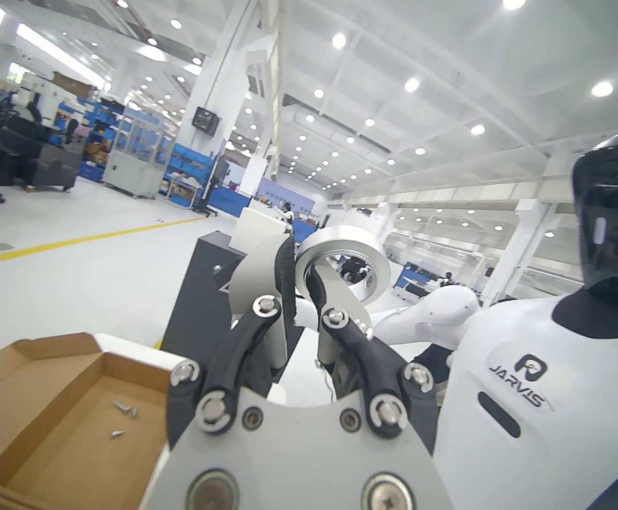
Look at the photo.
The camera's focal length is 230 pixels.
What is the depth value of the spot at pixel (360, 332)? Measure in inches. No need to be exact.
3

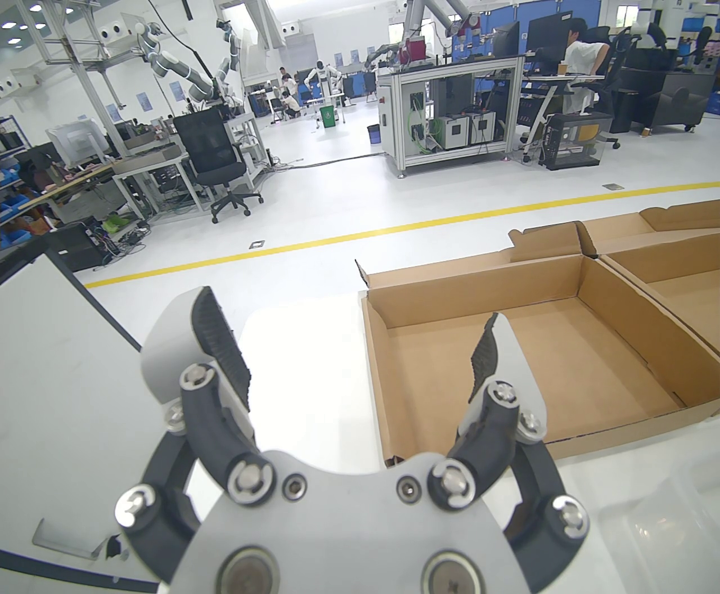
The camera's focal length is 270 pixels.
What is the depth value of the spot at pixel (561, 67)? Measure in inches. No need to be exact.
83

